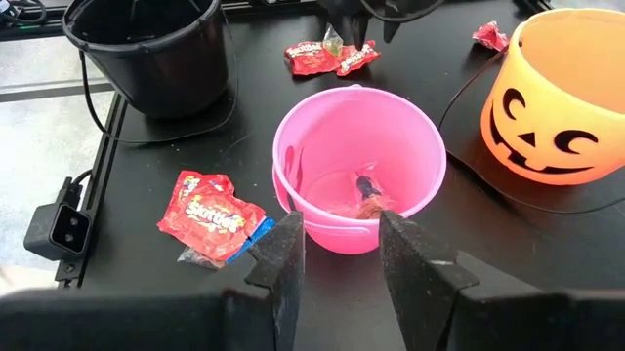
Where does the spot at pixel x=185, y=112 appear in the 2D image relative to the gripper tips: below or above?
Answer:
above
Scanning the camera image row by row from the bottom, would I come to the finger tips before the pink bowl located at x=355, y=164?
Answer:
yes
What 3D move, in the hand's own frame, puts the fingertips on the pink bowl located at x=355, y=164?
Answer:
right 0.040 m, down 0.065 m and forward 0.256 m
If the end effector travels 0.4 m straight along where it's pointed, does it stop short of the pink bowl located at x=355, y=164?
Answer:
no
